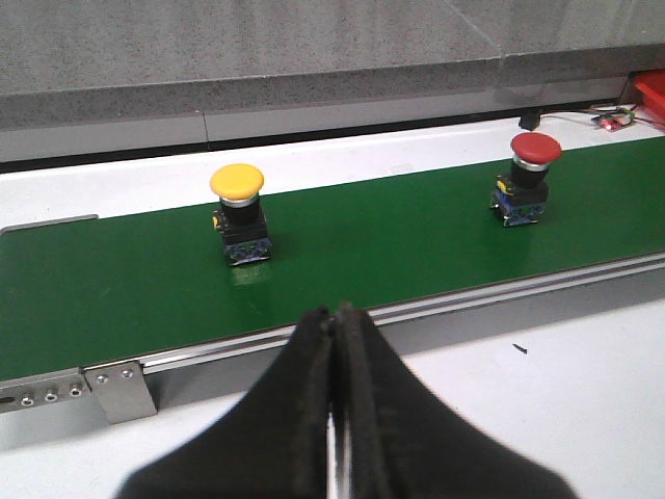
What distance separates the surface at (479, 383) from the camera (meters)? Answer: It's about 0.406m away.
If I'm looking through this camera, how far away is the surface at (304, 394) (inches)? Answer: It's about 3.1in away.
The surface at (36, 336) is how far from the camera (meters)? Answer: I'd estimate 0.346m.
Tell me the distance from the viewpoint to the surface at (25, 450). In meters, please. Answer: That's 0.355m.
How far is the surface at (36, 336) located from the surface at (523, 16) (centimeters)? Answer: It comes to 72.5cm.
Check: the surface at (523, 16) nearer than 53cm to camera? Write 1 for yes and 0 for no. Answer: 0
